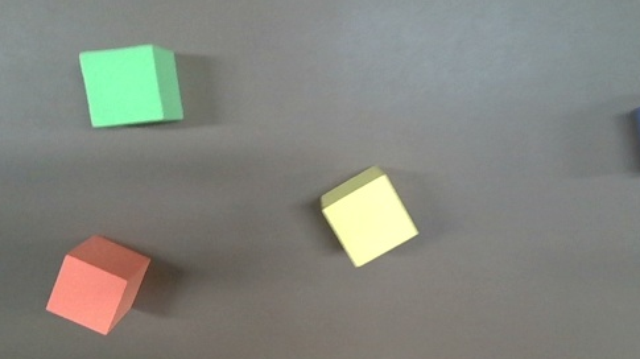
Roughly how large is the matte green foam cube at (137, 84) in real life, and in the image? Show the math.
Real size ~ 7.4 cm
Edges: (86, 91), (176, 80)
Size in the image = sqrt((176 - 86)**2 + (91 - 80)**2) = 91 px
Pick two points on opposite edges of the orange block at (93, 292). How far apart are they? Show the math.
Real size ~ 8.3 cm
Edges: (80, 324), (115, 243)
Size in the image = sqrt((115 - 80)**2 + (324 - 243)**2) = 88 px
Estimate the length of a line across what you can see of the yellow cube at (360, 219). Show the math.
Real size ~ 6.2 cm
Edges: (335, 234), (399, 197)
Size in the image = sqrt((399 - 335)**2 + (234 - 197)**2) = 74 px
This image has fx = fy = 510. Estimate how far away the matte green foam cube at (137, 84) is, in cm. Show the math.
Depth = focal length * real size / size in the image = 510 * 7.4 / 91 = 41.5 cm
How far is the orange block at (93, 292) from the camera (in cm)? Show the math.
Depth = focal length * real size / size in the image = 510 * 8.3 / 88 = 48.1 cm
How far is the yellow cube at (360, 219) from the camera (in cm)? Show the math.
Depth = focal length * real size / size in the image = 510 * 6.2 / 74 = 42.7 cm
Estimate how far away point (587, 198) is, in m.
0.49
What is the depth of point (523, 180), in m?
0.48
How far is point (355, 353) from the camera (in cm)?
53.2
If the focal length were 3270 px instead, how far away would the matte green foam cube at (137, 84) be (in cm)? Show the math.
Depth = focal length * real size / size in the image = 3270 * 7.4 / 91 = 265.9 cm
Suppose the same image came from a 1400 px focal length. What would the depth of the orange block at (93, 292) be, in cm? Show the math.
Depth = focal length * real size / size in the image = 1400 * 8.3 / 88 = 132.0 cm
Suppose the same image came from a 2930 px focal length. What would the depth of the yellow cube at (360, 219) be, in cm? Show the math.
Depth = focal length * real size / size in the image = 2930 * 6.2 / 74 = 245.5 cm
